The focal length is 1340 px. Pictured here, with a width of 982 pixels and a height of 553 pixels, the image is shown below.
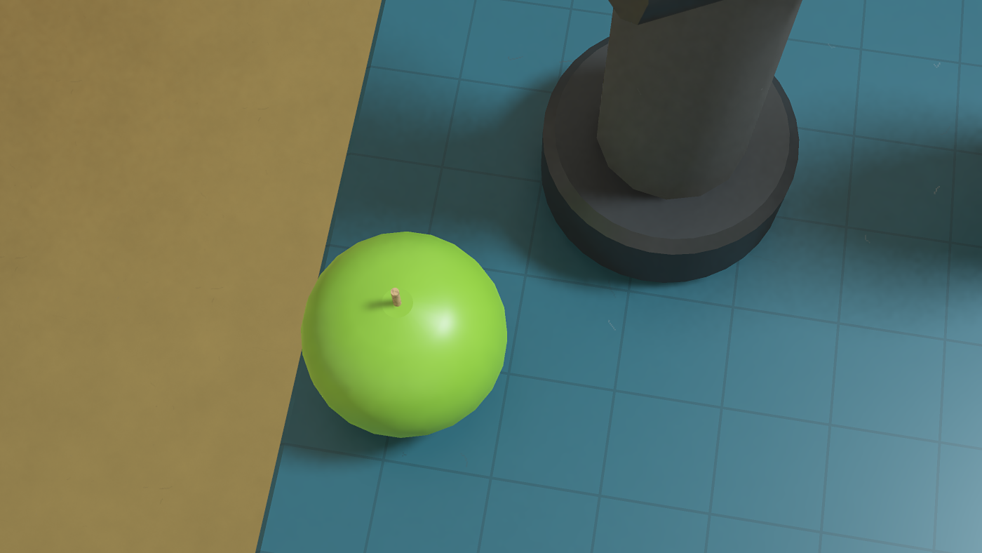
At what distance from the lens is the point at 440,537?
450 millimetres

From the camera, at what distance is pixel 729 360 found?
1.544ft

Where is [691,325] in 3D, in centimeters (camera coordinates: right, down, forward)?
(7.1, 1.7, 47.5)

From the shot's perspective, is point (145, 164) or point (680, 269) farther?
point (145, 164)

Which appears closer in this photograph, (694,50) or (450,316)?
(694,50)

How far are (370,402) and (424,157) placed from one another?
0.387 feet

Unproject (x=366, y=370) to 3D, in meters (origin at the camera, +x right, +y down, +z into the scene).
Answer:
(-0.038, 0.029, 0.413)

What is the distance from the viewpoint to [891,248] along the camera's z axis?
0.485 m

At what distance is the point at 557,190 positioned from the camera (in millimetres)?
461

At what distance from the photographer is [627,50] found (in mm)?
386

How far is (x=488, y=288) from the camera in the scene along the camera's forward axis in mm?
432

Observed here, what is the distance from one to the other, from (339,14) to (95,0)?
25.3cm

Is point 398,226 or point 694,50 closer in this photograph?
point 694,50

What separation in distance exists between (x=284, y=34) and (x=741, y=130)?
1008mm

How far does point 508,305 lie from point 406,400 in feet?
0.251

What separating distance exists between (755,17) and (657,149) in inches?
3.22

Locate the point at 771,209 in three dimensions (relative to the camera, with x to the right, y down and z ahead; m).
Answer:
(0.095, -0.023, 0.456)

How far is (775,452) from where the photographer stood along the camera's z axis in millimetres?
459

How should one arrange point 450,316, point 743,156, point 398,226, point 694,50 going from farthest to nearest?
1. point 398,226
2. point 743,156
3. point 450,316
4. point 694,50

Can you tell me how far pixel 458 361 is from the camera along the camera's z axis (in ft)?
1.365

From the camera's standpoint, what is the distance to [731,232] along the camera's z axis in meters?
0.451

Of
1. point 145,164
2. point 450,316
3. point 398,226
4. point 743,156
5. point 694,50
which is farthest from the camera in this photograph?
point 145,164

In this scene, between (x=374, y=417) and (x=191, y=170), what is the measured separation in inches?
36.95
